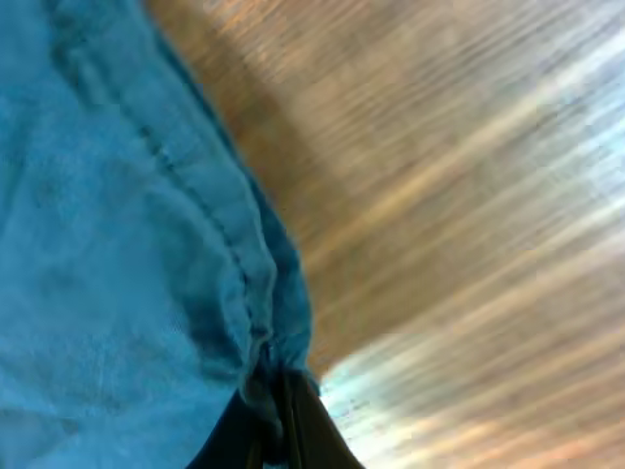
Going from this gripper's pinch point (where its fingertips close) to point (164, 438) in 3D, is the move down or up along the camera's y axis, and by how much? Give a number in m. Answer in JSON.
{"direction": "down", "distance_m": 0.018}

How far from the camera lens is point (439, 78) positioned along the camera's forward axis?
72 mm

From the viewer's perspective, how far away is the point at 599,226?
0.08m

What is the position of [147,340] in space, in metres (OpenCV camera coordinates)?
(-0.037, 0.024, 0.093)

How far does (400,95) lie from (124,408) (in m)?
0.10

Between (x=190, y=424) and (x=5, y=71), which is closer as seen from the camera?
(x=5, y=71)

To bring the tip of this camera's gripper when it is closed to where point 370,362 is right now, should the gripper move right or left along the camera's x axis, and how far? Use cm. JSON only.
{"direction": "right", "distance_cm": 2.0}

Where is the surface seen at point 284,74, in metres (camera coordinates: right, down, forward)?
(-0.005, -0.027, 0.072)

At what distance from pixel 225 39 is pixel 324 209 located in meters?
0.04

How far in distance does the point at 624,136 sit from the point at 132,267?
9.5 centimetres

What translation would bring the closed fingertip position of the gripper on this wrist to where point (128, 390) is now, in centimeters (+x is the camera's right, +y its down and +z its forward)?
(-3.8, 0.3, 0.5)

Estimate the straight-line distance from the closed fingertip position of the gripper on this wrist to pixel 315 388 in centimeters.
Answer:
0.9

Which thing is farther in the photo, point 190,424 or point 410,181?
point 190,424

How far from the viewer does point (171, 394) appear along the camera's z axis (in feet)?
0.32

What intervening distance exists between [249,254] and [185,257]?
13mm

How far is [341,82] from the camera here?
0.07 meters

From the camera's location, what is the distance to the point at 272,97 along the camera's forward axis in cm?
7.4

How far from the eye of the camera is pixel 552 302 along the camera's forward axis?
8.7 cm

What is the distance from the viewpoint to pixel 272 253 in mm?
86

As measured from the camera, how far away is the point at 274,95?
0.242 feet

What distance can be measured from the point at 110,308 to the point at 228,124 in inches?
1.95

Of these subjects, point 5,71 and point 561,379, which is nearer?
point 5,71

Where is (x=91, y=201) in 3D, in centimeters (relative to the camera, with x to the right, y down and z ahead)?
(-4.5, -0.7, 8.2)

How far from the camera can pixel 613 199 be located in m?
0.08
